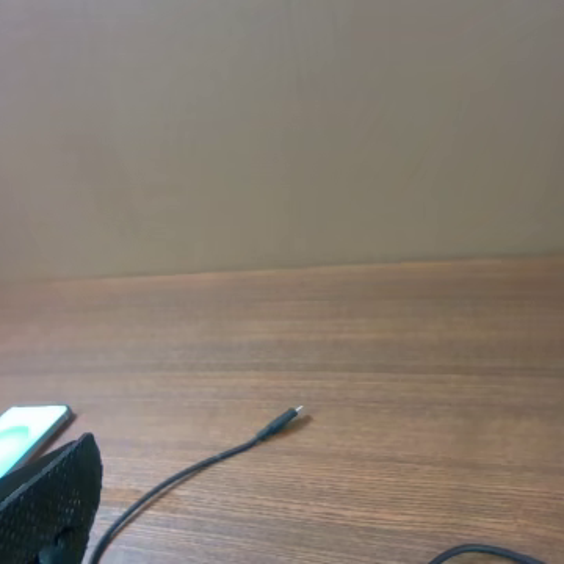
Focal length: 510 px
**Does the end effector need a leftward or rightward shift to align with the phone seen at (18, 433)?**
Left

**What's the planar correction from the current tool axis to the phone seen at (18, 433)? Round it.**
Left by 28 cm; down by 22 cm

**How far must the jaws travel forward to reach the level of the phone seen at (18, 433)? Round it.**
26 cm

